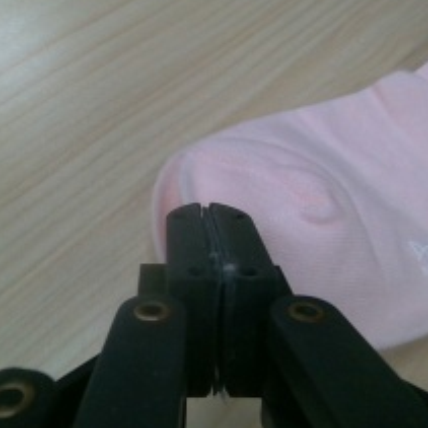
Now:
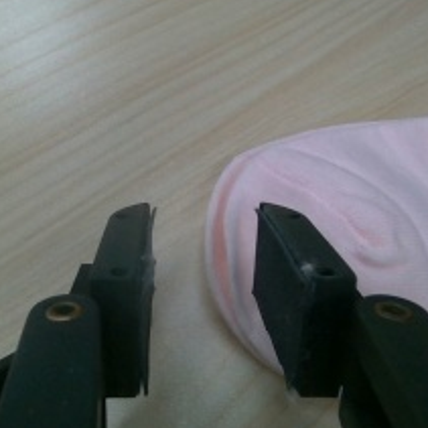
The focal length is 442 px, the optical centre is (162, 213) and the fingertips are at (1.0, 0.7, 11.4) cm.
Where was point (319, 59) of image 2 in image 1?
[271, 84]
